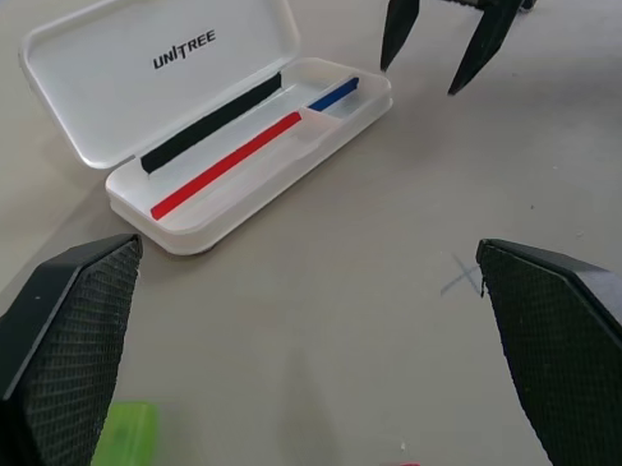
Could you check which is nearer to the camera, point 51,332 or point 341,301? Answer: Point 51,332.
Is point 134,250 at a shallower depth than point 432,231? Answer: Yes.
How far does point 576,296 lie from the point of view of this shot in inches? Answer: About 2.9 inches.
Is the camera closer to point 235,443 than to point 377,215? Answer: Yes.
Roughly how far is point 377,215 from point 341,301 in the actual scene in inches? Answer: About 2.4 inches.
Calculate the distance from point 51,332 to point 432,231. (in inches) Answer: About 8.6 inches.
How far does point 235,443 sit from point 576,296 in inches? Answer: About 6.3 inches.
